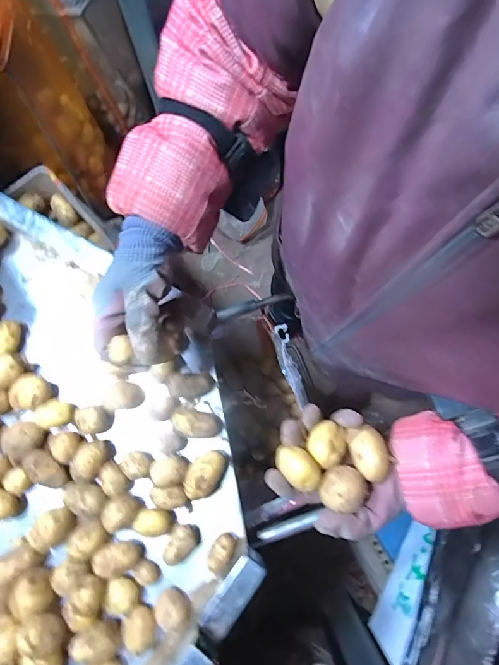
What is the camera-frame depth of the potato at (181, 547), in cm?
41.7
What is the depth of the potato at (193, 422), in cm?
43.9
